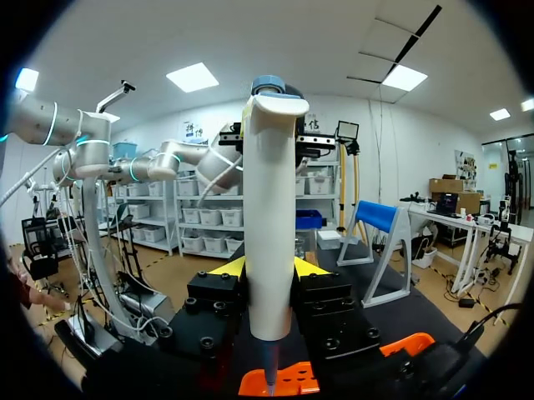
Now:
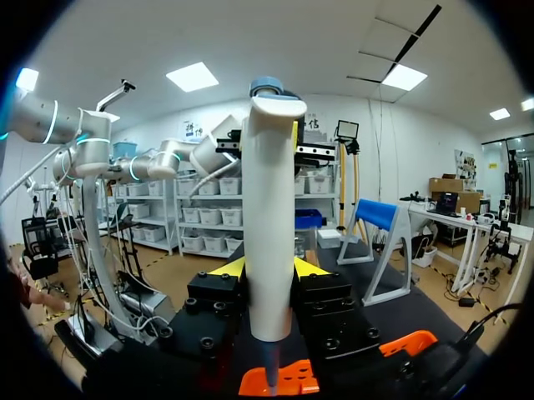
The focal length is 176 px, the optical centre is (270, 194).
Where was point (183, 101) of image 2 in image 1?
[184, 101]
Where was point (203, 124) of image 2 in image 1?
[203, 125]
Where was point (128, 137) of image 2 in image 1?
[128, 138]
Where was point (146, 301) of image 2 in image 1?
[146, 301]
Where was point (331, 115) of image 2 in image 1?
[331, 115]
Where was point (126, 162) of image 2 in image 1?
[126, 163]
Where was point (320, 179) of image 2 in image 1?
[321, 180]
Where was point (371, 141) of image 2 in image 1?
[371, 141]
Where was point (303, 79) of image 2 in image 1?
[303, 80]
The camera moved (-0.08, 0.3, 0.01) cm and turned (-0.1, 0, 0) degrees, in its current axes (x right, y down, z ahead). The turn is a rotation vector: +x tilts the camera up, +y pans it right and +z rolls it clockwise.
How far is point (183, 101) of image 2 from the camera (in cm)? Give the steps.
Match in image 1: (184, 101)
Lens distortion: too large to triangulate
Depth ≈ 255.8 cm
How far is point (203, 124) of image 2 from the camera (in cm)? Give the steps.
Match in image 1: (203, 125)
Lens distortion: too large to triangulate
Depth ≈ 283.1 cm
